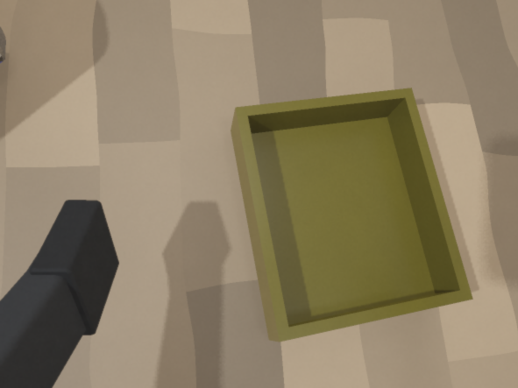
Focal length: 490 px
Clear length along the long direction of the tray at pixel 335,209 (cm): 6.6
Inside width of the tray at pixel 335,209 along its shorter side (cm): 5.6
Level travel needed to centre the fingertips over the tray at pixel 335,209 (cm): 2.4
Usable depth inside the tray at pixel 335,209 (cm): 1.7
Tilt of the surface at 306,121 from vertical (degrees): 0
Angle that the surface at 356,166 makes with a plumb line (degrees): 90
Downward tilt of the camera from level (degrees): 73
